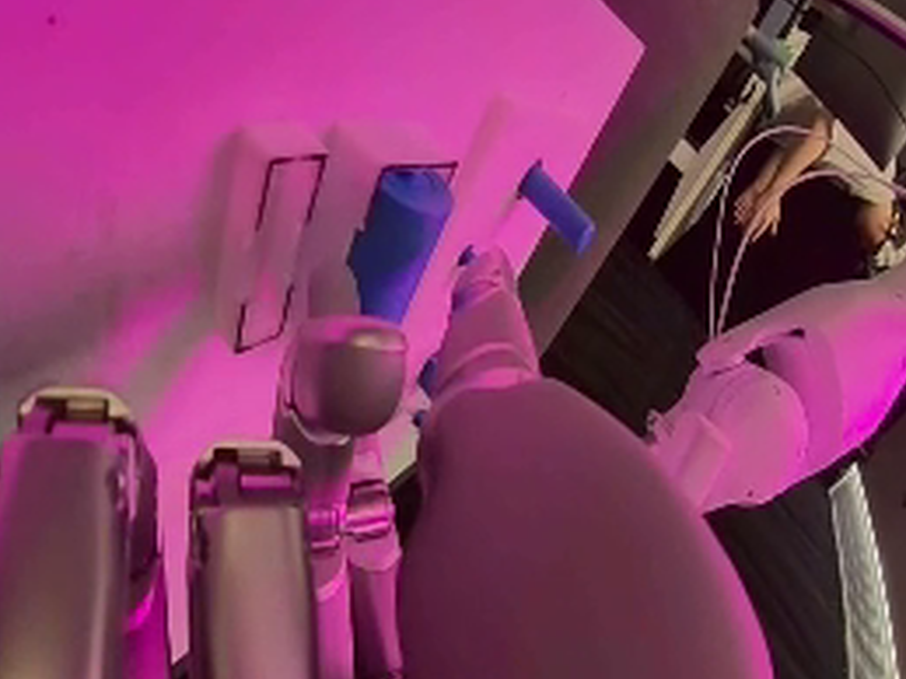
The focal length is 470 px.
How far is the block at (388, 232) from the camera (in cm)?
14.1
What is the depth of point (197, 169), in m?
0.099
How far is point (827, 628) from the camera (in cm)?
153.7
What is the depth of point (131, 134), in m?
0.080
